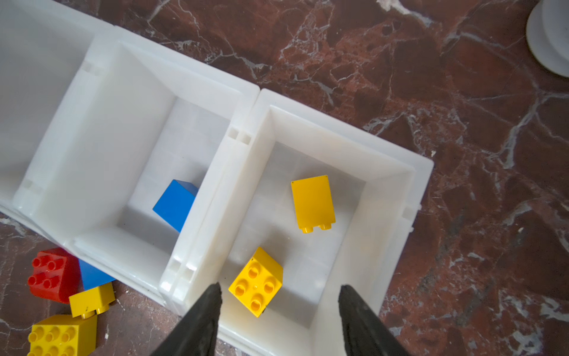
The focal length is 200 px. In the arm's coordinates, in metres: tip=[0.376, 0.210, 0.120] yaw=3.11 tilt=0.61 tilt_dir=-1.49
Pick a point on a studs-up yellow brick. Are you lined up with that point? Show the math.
Studs-up yellow brick: at (257, 283)
Spot straight below the gripper: (283, 248)
Gap right in the picture ≈ -0.018 m
Gap up in the picture ≈ -0.019 m
Picture right, in the arm's axes = (cos(yaw), sin(yaw)) = (cos(3.11), sin(3.11)) = (-1.000, 0.032)
Picture up, in the arm's axes = (-sin(yaw), cos(yaw)) = (-0.032, -1.000)
Move = gap right × picture right + gap up × picture up = -0.018 × (-1.000, 0.032) + (-0.019) × (-0.032, -1.000) = (0.019, 0.018) m
Goal = tip + move = (0.376, 0.210) + (0.019, 0.018) = (0.395, 0.228) m
Length of the move = √(0.019² + 0.018²) = 0.026 m
Lined up (within 0.02 m)? 0.026 ≥ 0.02, so no
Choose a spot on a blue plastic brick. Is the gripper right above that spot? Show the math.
Blue plastic brick: at (172, 206)
Spot straight below the gripper: (283, 248)
Gap right in the picture ≈ -0.096 m
Gap up in the picture ≈ 0.038 m
Picture right, in the arm's axes = (cos(yaw), sin(yaw)) = (cos(3.11), sin(3.11)) = (-1.000, 0.032)
Picture up, in the arm's axes = (-sin(yaw), cos(yaw)) = (-0.032, -1.000)
Move = gap right × picture right + gap up × picture up = -0.096 × (-1.000, 0.032) + 0.038 × (-0.032, -1.000) = (0.095, -0.041) m
Goal = tip + move = (0.376, 0.210) + (0.095, -0.041) = (0.471, 0.169) m
Length of the move = √(0.095² + (-0.041)²) = 0.103 m
Lined up (within 0.02 m)? 0.103 ≥ 0.02, so no
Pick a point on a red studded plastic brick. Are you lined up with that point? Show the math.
Red studded plastic brick: at (54, 279)
Spot straight below the gripper: (283, 248)
Gap right in the picture ≈ -0.221 m
Gap up in the picture ≈ -0.026 m
Picture right, in the arm's axes = (cos(yaw), sin(yaw)) = (cos(3.11), sin(3.11)) = (-1.000, 0.032)
Picture up, in the arm's axes = (-sin(yaw), cos(yaw)) = (-0.032, -1.000)
Move = gap right × picture right + gap up × picture up = -0.221 × (-1.000, 0.032) + (-0.026) × (-0.032, -1.000) = (0.222, 0.019) m
Goal = tip + move = (0.376, 0.210) + (0.222, 0.019) = (0.598, 0.229) m
Length of the move = √(0.222² + 0.019²) = 0.223 m
Lined up (within 0.02 m)? 0.223 ≥ 0.02, so no
